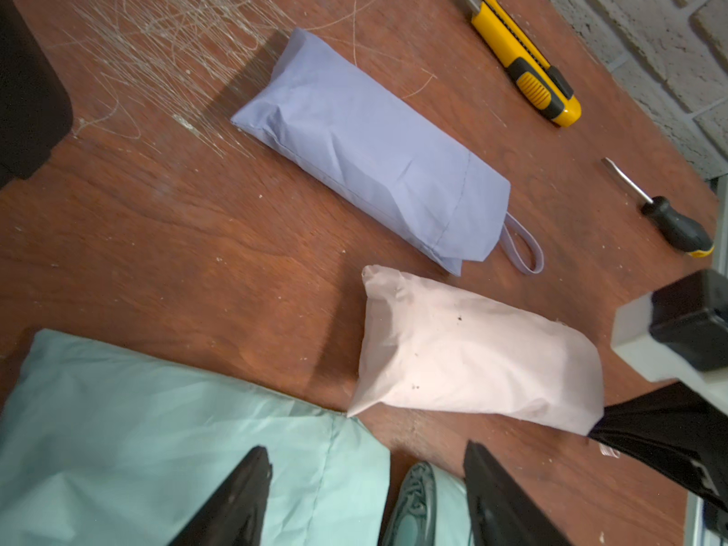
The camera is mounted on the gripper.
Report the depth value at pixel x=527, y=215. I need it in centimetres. Its depth is about 27.5 cm.
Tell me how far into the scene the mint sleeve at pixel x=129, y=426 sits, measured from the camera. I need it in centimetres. 13.2 cm from the camera.
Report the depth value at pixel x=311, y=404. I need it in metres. It's roughly 0.167 m from the lens.
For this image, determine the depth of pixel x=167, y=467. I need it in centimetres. 13.1 cm from the camera.
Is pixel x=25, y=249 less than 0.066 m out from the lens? No
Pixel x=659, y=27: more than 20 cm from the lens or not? Yes
